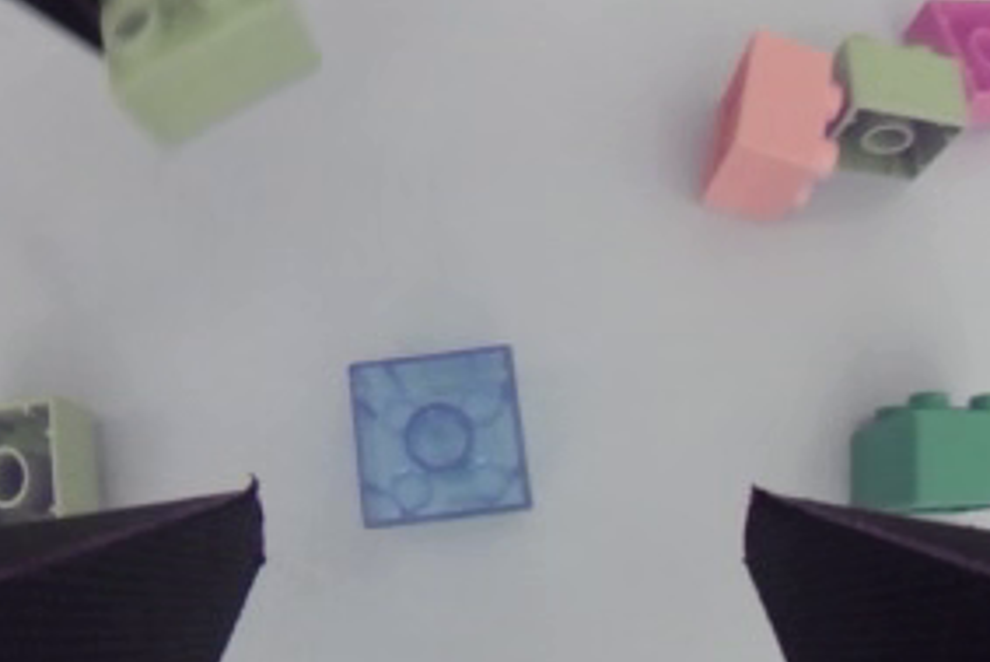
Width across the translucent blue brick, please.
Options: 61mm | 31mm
31mm
